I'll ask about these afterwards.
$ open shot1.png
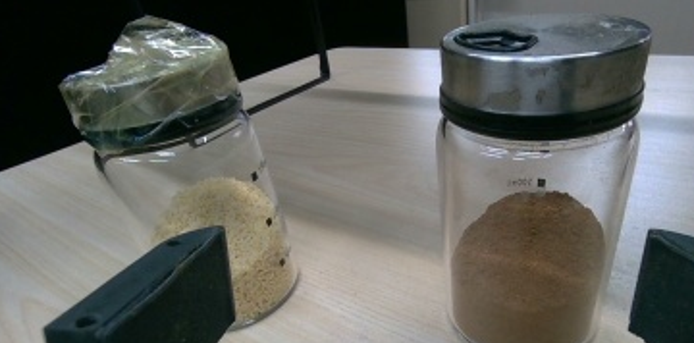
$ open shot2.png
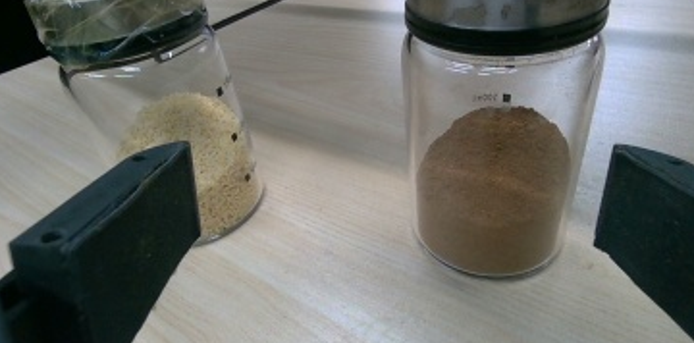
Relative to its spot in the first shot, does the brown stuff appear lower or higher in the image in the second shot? Higher
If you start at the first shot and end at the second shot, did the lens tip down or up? Down
